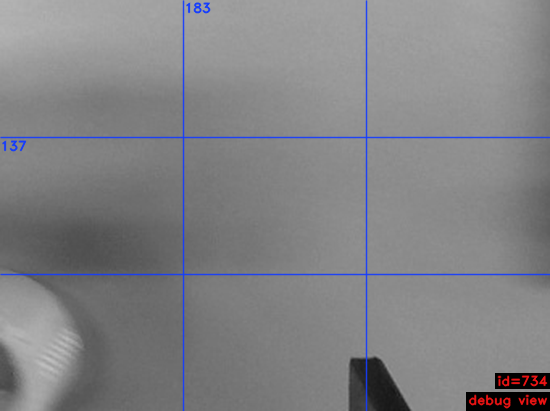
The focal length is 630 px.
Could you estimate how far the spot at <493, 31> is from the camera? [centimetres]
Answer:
34.5
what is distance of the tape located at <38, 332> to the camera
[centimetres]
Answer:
35.5
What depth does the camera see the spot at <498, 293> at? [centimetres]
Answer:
38.3
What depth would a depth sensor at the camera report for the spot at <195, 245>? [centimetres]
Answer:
39.4
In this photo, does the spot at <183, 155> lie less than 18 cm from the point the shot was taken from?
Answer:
no
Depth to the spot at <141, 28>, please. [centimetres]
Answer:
36.1
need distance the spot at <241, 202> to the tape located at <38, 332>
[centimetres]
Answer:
14.1
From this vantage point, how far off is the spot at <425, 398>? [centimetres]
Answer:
40.5
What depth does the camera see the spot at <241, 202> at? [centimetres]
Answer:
38.5
